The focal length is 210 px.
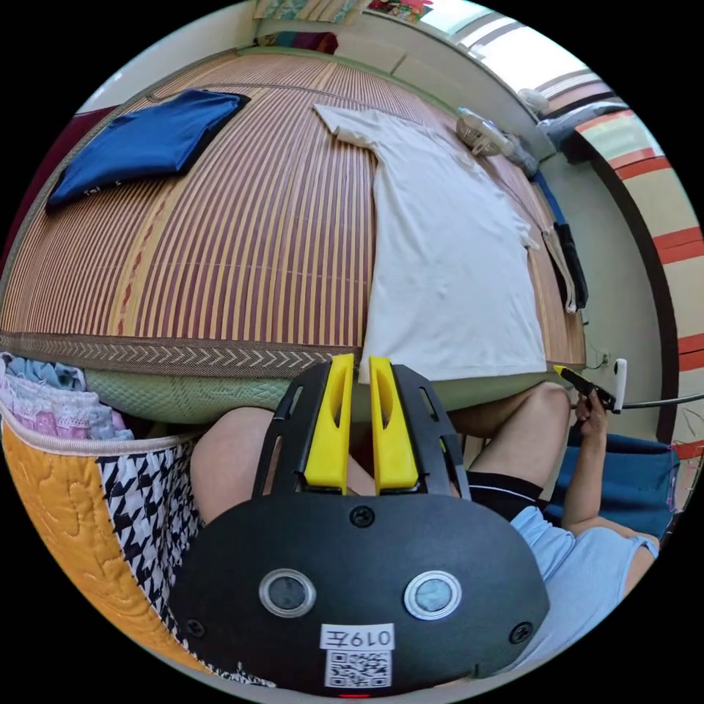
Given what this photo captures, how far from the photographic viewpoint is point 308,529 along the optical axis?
0.043m
